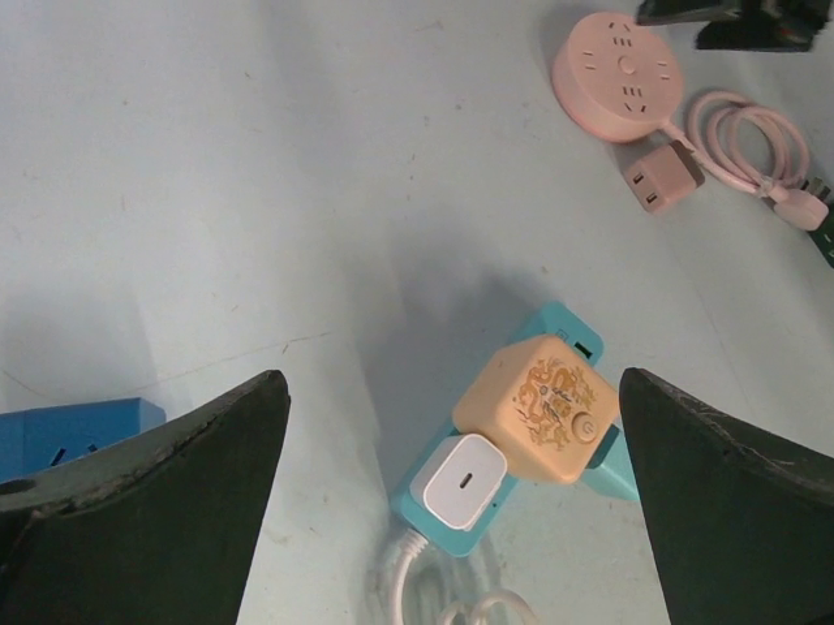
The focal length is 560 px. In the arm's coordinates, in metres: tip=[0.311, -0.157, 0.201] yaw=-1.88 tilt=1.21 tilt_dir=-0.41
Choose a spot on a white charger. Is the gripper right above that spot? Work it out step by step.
White charger: pixel (460, 475)
Where the gripper would land: (367, 441)
Gap right in the image ≈ 0.036 m
Gap up in the image ≈ -0.021 m
Image right, in the arm's axes = (cos(yaw), sin(yaw)) = (cos(-1.88), sin(-1.88)) = (-0.304, -0.953)
Image up, in the arm's axes = (-sin(yaw), cos(yaw)) = (0.953, -0.304)
Move = gap right * image right + gap up * image up = 0.036 * (-0.304, -0.953) + (-0.021) * (0.953, -0.304) = (-0.031, -0.028) m
New position = tip + move = (0.311, -0.157) + (-0.031, -0.028) = (0.280, -0.185) m
Length of the move = sqrt((-0.031)^2 + (-0.028)^2) = 0.042 m
Lined up (within 0.02 m)? 0.042 >= 0.02, so no
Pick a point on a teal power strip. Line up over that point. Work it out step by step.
Teal power strip: pixel (610, 478)
Where the gripper would land: (367, 441)
Gap right in the image ≈ 0.120 m
Gap up in the image ≈ -0.021 m
Image right, in the arm's axes = (cos(yaw), sin(yaw)) = (cos(-1.88), sin(-1.88)) = (-0.304, -0.953)
Image up, in the arm's axes = (-sin(yaw), cos(yaw)) = (0.953, -0.304)
Move = gap right * image right + gap up * image up = 0.120 * (-0.304, -0.953) + (-0.021) * (0.953, -0.304) = (-0.056, -0.108) m
New position = tip + move = (0.311, -0.157) + (-0.056, -0.108) = (0.255, -0.265) m
Length of the move = sqrt((-0.056)^2 + (-0.108)^2) = 0.122 m
Lined up already (within 0.02 m)? 0.122 >= 0.02, so no
